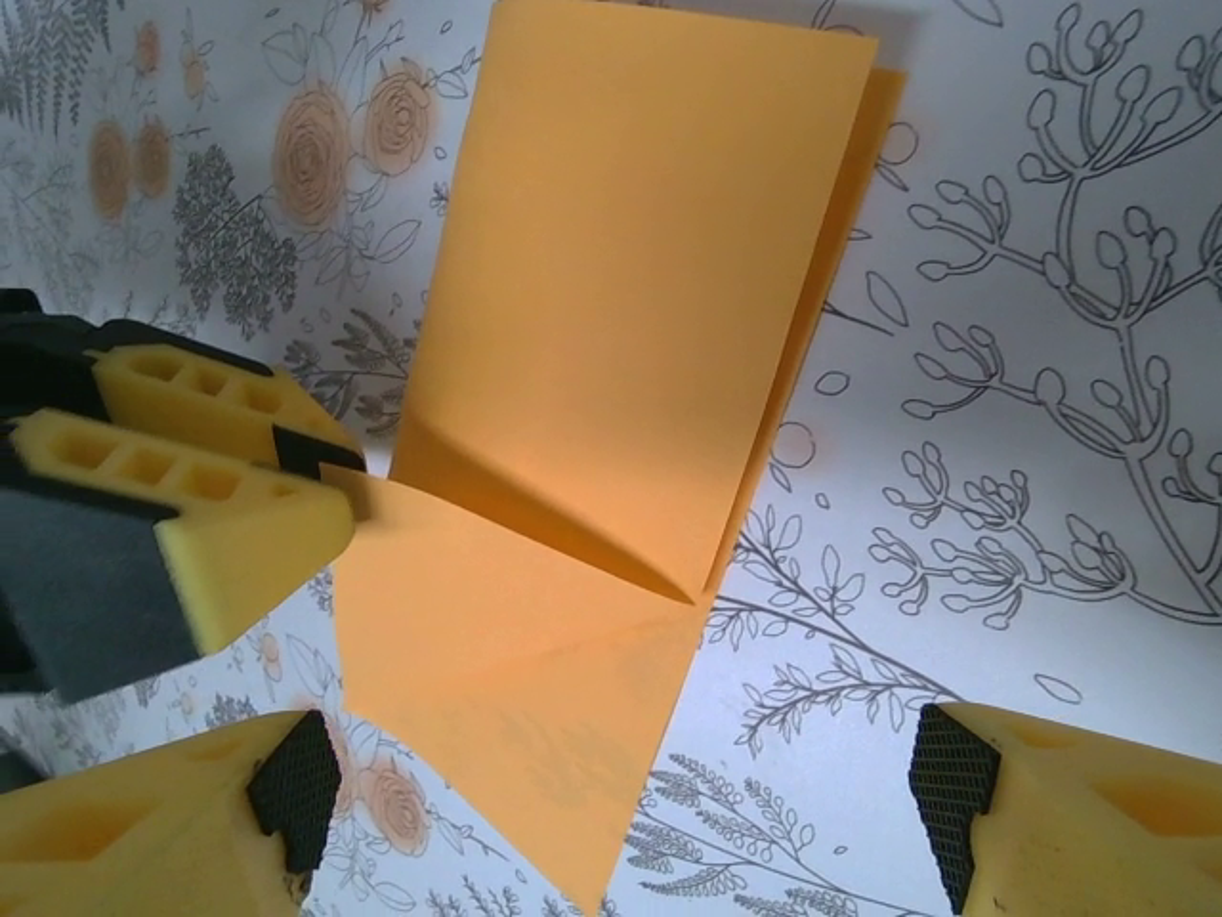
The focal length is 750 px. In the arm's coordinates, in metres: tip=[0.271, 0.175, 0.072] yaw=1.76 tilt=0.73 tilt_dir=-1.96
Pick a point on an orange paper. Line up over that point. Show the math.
Orange paper: at (663, 172)
Going straight down, the gripper lands at: (814, 625)
Gap right in the picture ≈ -0.027 m
Gap up in the picture ≈ 0.088 m
Picture right, in the arm's axes = (cos(yaw), sin(yaw)) = (cos(1.76), sin(1.76)) = (-0.188, 0.982)
Picture up, in the arm's axes = (-sin(yaw), cos(yaw)) = (-0.982, -0.188)
Move = gap right × picture right + gap up × picture up = -0.027 × (-0.188, 0.982) + 0.088 × (-0.982, -0.188) = (-0.081, -0.043) m
Goal = tip + move = (0.271, 0.175) + (-0.081, -0.043) = (0.190, 0.132) m
Length of the move = √((-0.081)² + (-0.043)²) = 0.092 m
Lined up before moving (within 0.02 m)? 0.092 ≥ 0.02, so no
